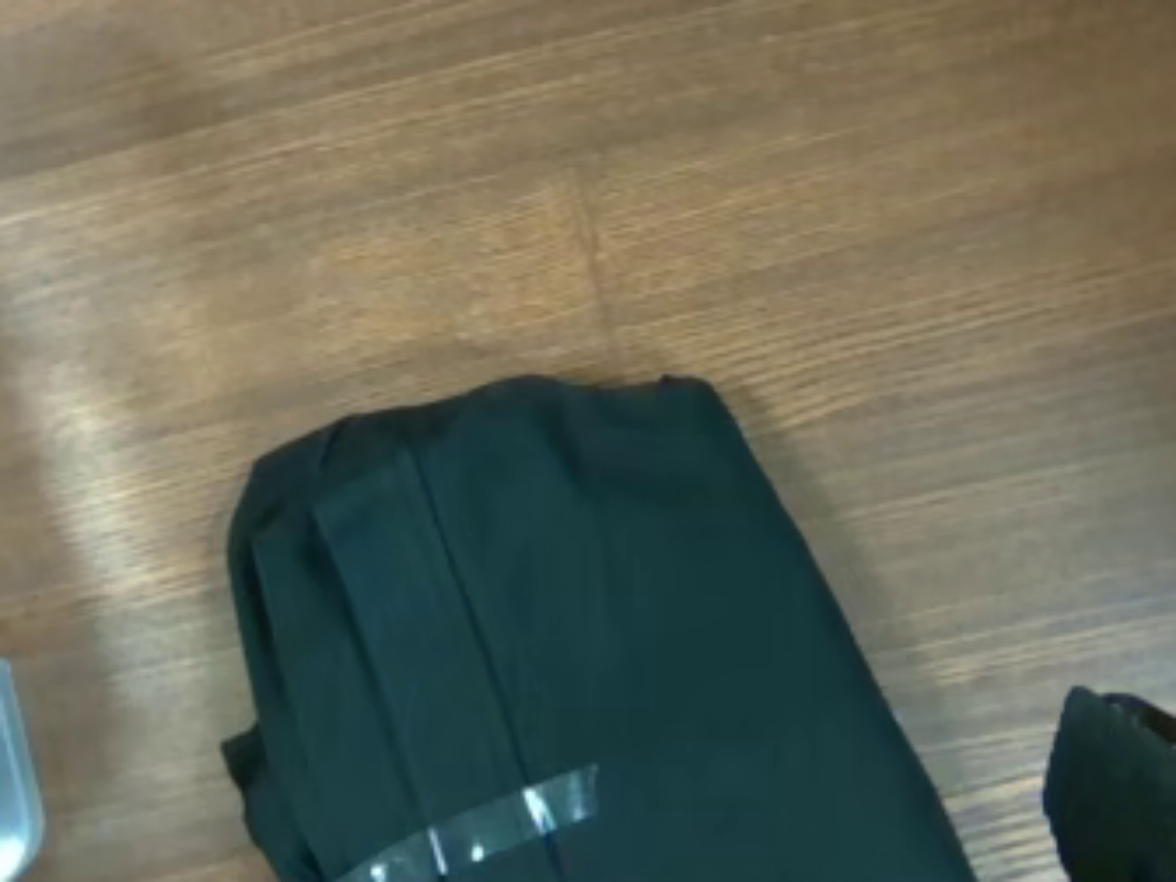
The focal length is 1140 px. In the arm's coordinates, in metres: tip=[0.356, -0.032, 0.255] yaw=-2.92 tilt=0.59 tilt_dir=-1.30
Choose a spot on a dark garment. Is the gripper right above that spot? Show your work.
Dark garment: at (537, 607)
Going straight down, the gripper lands at: (564, 580)
Offset right in the picture ≈ -0.008 m
Offset up in the picture ≈ -0.006 m
Picture right, in the arm's axes = (cos(yaw), sin(yaw)) = (cos(-2.92), sin(-2.92)) = (-0.976, -0.220)
Picture up, in the arm's axes = (-sin(yaw), cos(yaw)) = (0.220, -0.976)
Move = offset right · picture right + offset up · picture up = -0.008 · (-0.976, -0.220) + (-0.006) · (0.220, -0.976) = (0.006, 0.008) m
New position = tip + move = (0.356, -0.032) + (0.006, 0.008) = (0.362, -0.024) m
Distance to move = √(0.006² + 0.008²) = 0.010 m
Lined up (within 0.02 m)? 0.010 < 0.02, so yes
